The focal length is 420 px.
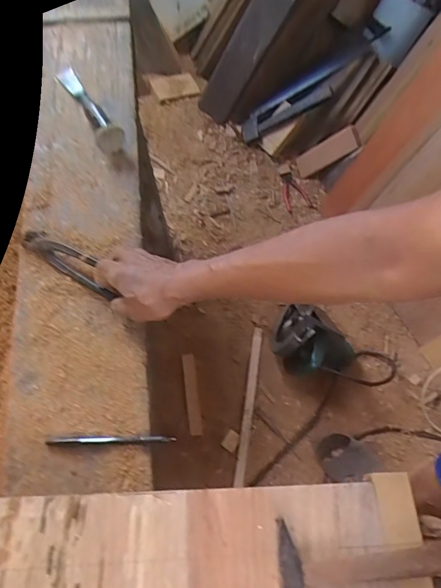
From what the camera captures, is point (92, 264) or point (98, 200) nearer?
point (92, 264)

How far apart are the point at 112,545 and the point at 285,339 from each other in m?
0.727

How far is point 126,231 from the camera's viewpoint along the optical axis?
0.626 meters

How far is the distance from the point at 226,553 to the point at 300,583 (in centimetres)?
7.3

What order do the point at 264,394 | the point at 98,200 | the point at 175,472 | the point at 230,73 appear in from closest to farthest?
the point at 98,200 < the point at 175,472 < the point at 264,394 < the point at 230,73

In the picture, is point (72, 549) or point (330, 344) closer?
point (72, 549)

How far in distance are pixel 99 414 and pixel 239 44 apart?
104.8 centimetres

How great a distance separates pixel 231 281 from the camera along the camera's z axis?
42.8 cm

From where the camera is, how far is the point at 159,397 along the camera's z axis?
3.545 feet

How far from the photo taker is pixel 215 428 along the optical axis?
3.576 ft

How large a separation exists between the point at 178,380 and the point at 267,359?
0.841ft

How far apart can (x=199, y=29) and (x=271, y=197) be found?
0.624 metres

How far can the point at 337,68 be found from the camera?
1.299 meters

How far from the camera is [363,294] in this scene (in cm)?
36.2

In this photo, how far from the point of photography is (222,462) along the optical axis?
1055mm

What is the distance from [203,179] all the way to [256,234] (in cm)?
25.0

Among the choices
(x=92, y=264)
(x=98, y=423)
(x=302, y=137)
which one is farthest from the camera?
(x=302, y=137)

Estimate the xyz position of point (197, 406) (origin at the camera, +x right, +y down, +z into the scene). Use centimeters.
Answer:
(-6.0, 29.7, 110.6)

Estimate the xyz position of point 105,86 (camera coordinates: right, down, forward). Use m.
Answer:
(-0.204, -0.367, 0.741)

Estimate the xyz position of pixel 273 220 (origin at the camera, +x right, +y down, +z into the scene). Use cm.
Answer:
(17.1, -23.8, 134.9)

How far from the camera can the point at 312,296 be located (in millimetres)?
393

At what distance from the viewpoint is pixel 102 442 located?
1.620ft

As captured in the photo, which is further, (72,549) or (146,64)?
(146,64)
